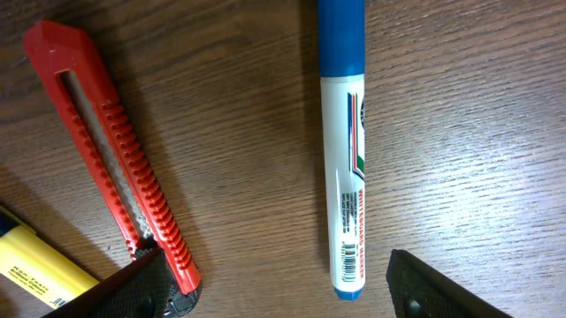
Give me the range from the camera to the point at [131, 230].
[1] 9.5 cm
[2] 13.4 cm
2
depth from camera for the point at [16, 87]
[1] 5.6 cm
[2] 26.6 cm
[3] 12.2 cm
3
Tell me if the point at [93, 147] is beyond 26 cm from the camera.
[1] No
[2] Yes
1
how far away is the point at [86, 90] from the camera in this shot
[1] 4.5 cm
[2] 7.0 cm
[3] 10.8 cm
3
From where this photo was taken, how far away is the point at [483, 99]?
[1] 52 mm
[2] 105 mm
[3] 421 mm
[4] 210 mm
2
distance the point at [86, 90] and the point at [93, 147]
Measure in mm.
24 mm
